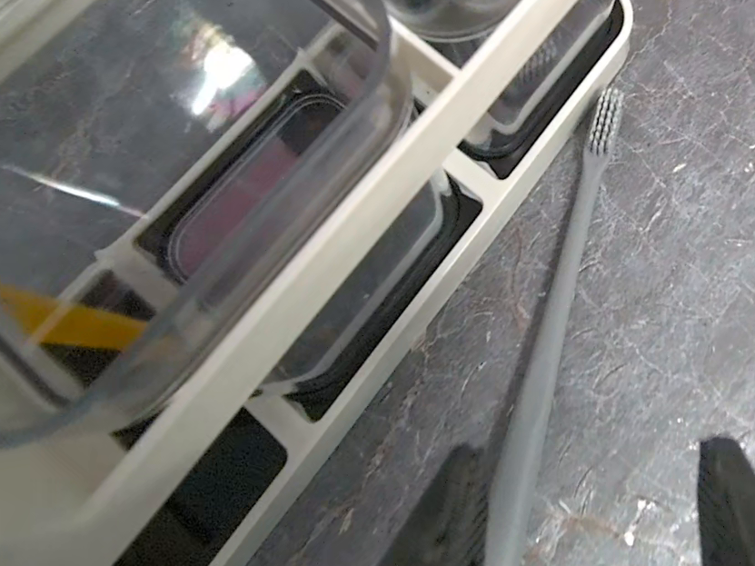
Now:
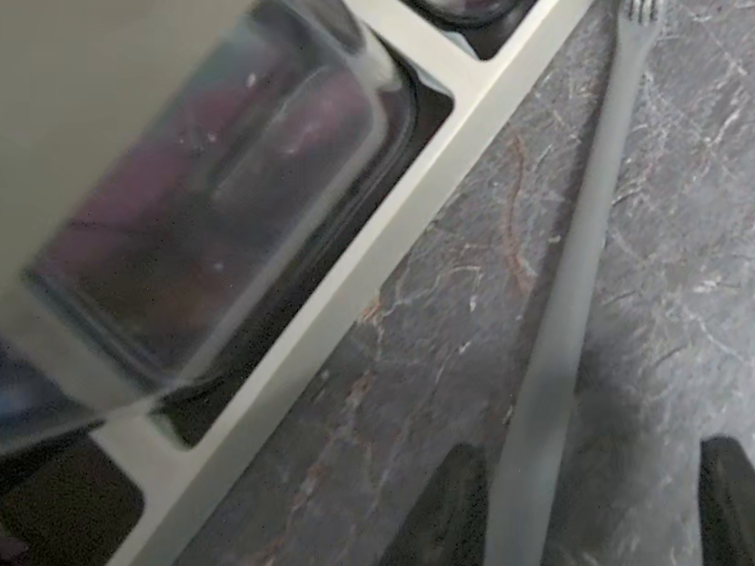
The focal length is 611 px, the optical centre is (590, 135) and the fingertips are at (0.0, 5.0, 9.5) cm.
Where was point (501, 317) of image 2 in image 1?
[506, 345]
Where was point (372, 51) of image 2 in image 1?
[440, 176]
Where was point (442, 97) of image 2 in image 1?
[475, 202]
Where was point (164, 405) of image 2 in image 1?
[298, 391]
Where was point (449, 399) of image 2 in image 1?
[471, 400]
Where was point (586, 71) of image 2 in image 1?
[562, 184]
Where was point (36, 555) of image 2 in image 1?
[217, 487]
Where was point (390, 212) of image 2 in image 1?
[439, 277]
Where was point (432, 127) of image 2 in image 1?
[468, 221]
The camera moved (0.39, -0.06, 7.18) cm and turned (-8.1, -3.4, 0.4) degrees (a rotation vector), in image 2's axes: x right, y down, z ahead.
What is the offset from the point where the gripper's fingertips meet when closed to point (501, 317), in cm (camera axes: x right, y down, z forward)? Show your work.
Match in image 1: (506, 345)
Lens distortion: small, but non-square pixels can throw off triangulation
Depth by eye ≈ 12.0 cm
Right of the camera ≈ -1.8 cm
Down from the camera ≈ 3.4 cm
Offset = (right, down, depth) - fingertips = (-1.8, 3.4, 12.0) - (0.0, 5.0, 9.5) = (-1.8, -1.6, 2.5) cm
Would closing now pinch that exact spot? no
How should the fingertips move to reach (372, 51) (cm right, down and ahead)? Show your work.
Match in image 1: (440, 176)
Lens distortion: small
With the camera's turn undone = (440, 176) rotated by (8.1, 3.4, -0.4) degrees = (478, 90)
Shift in x = 478 - 372 = 106 px
Pixels from centre = 478 - 590 = -112 px
Depth = (focal length * move right - pixels from centre * move ahead) / shift = (611 * 0.39 - (-112) * 7.18) / 106 = (238.29 - (-804.16)) / 106 = 1042.45 / 106 = 9.8 cm
Right of the camera = (x - centre x) * depth / focal length = (372 - 590) * 9.8 / 611 = -3.5 cm
Down from the camera = (y - centre y) * depth / focal length = (51 - 135) * 9.8 / 611 = -1.3 cm
Offset = (right, down, depth) - fingertips = (-3.5, -1.3, 9.8) - (0.0, 5.0, 9.5) = (-3.5, -6.3, 0.3) cm
Would closing now pinch that exact spot? no
